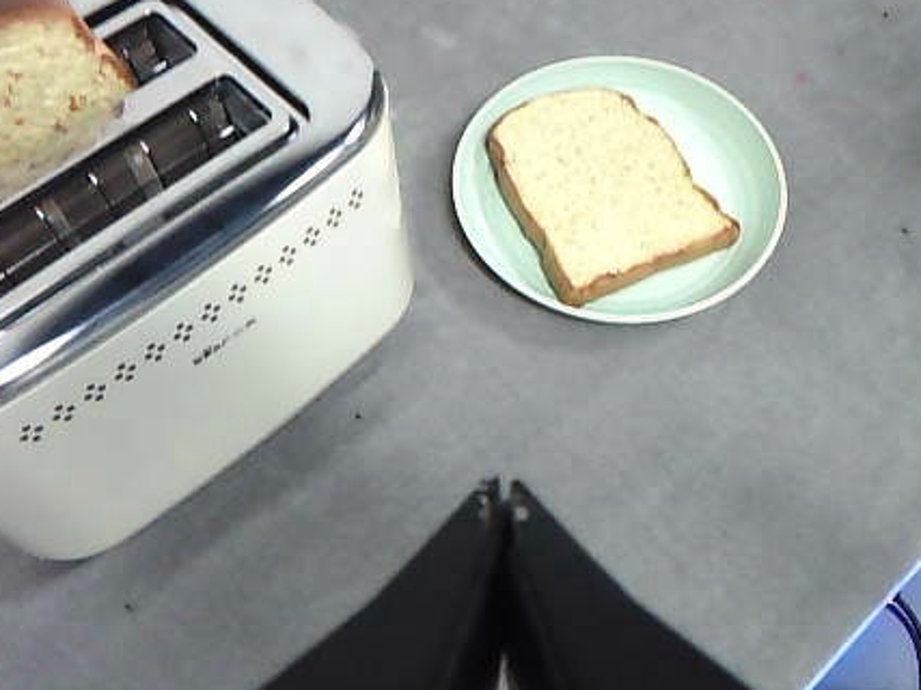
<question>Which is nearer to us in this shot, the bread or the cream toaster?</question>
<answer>the cream toaster</answer>
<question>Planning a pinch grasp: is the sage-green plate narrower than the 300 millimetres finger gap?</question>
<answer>yes</answer>
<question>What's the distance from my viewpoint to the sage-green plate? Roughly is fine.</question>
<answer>637 millimetres</answer>
